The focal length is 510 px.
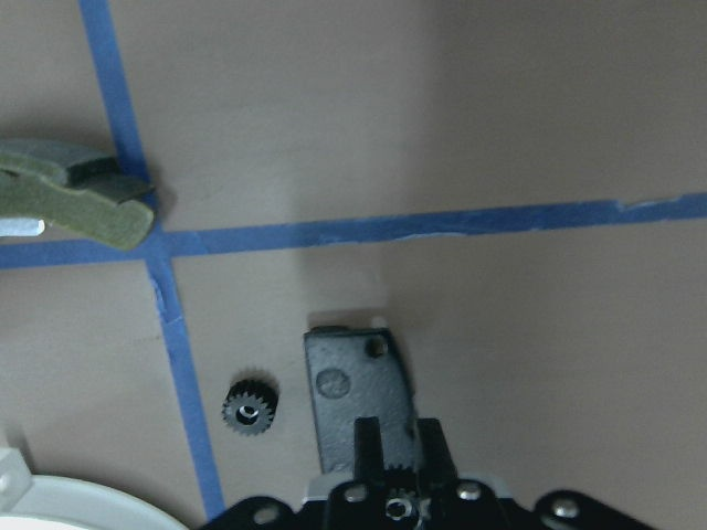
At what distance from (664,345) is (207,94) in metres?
0.202

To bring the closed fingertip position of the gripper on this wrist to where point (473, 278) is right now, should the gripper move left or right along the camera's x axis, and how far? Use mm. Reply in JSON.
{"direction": "right", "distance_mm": 33}

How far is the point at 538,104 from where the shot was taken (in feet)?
0.587

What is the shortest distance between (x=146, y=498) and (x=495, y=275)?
188 mm

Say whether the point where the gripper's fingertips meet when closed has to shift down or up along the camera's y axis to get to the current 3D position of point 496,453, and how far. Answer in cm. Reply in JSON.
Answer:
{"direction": "down", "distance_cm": 2.5}

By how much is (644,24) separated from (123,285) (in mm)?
211

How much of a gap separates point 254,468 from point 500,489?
0.116 meters

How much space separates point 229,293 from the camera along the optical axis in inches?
8.03

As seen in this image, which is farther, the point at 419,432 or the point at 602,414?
the point at 602,414

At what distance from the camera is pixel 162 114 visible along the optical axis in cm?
18.3

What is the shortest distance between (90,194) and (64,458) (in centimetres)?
13.7

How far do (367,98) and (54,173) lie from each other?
0.343 feet

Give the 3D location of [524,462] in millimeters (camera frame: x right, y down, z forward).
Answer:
(74, 87, 227)

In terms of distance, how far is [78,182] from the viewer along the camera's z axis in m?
0.165

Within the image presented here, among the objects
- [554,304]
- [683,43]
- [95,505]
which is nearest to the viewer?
[683,43]

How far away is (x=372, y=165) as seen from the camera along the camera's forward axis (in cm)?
18.7

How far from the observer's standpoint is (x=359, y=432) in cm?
14.8

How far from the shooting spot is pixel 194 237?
197mm

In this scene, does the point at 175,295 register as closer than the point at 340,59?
No

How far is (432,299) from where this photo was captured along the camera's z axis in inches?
7.99

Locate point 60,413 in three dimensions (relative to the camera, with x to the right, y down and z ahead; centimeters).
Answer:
(-13.0, 6.4, 22.4)

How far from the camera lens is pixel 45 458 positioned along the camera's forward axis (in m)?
0.232

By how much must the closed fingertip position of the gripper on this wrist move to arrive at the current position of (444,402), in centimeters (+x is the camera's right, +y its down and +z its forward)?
(2.5, 0.0, 5.8)

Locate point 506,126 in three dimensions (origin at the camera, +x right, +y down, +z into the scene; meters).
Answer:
(0.053, -0.050, 0.181)

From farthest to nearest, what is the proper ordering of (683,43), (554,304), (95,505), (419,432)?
(95,505) > (554,304) > (683,43) > (419,432)

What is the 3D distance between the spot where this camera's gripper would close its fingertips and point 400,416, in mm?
50

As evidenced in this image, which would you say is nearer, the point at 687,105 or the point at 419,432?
the point at 419,432
